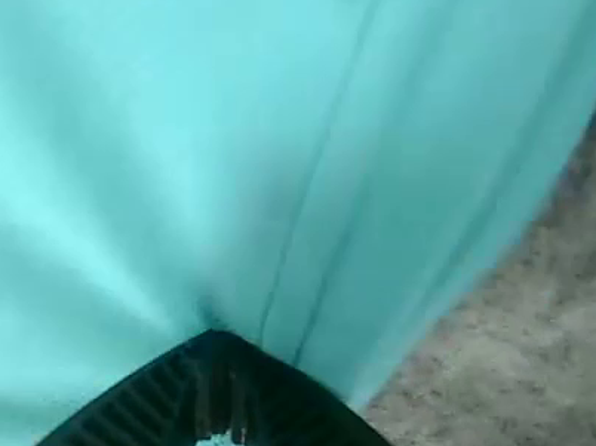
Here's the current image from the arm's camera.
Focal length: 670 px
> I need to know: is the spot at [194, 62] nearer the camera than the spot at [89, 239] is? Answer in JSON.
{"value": true}
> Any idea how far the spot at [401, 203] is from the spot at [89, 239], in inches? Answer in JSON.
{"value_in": 2.3}
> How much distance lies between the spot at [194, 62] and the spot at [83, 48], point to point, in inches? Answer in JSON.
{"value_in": 0.7}
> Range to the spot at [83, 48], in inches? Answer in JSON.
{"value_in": 4.0}
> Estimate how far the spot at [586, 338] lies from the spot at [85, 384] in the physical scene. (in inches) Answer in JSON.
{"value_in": 4.1}
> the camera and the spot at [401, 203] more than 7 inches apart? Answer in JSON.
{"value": false}
